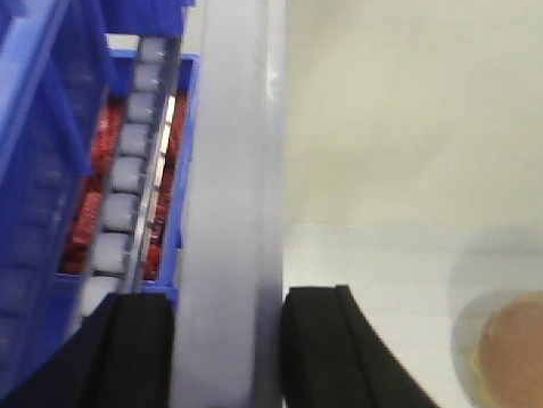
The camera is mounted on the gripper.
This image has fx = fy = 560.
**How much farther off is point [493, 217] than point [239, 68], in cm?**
21.4

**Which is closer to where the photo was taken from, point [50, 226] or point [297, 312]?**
point [297, 312]

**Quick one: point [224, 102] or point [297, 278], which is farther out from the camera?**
point [297, 278]

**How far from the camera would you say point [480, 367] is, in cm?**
32.1

